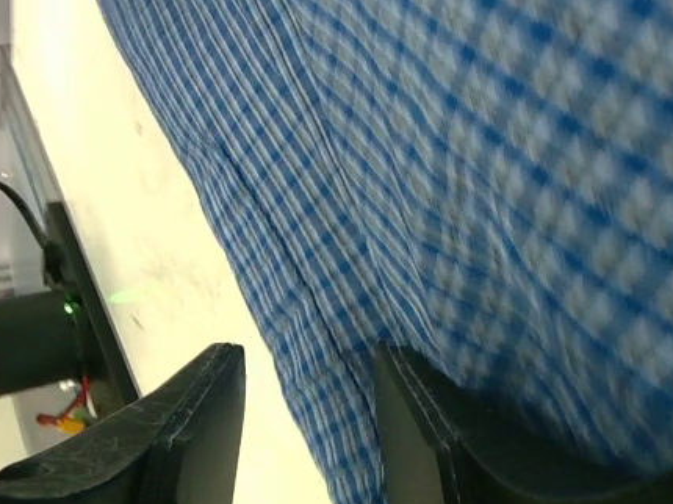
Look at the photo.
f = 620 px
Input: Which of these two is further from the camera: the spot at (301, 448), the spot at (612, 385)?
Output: I think the spot at (301, 448).
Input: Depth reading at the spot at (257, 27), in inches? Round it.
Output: 7 inches or so.
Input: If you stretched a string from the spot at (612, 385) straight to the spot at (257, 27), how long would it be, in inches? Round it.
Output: Roughly 5 inches.
